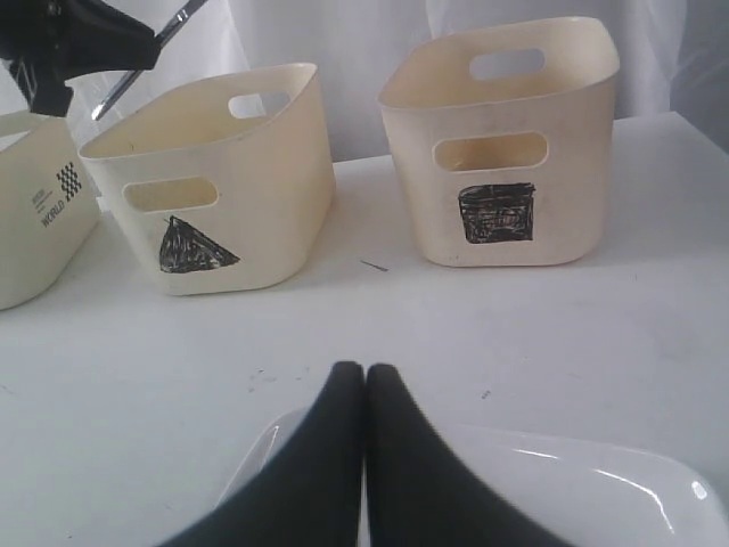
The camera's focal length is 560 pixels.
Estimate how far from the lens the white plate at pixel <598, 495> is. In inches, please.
12.1

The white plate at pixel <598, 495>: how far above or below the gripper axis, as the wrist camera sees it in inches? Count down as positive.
6.2

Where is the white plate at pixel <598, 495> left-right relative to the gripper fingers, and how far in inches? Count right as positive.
5.1

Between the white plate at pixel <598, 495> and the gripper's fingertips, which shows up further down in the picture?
the white plate at pixel <598, 495>

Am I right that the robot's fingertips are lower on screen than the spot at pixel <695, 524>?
no

